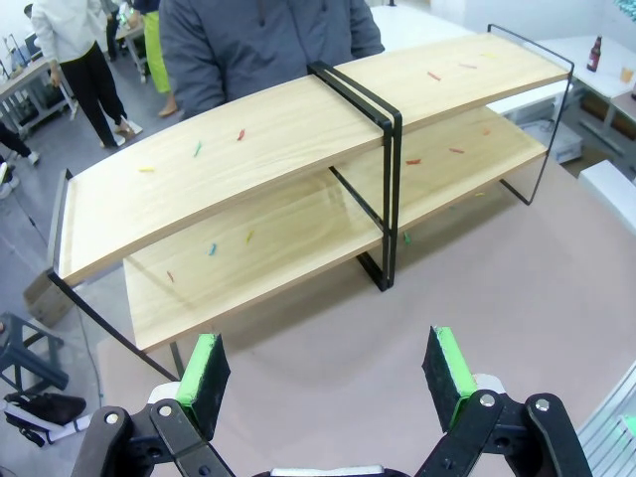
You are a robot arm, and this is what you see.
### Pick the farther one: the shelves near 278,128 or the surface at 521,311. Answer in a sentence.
I'd go with the surface at 521,311.

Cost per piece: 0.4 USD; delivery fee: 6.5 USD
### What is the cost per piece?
The cost per piece is 0.4 USD.

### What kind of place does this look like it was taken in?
An indoor workspace or lab

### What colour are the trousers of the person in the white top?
Black

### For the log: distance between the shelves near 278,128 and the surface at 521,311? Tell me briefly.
About 52.1 cm apart.

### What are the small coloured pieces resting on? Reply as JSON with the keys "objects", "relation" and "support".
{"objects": "small coloured pieces", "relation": "on", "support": "wooden shelves"}

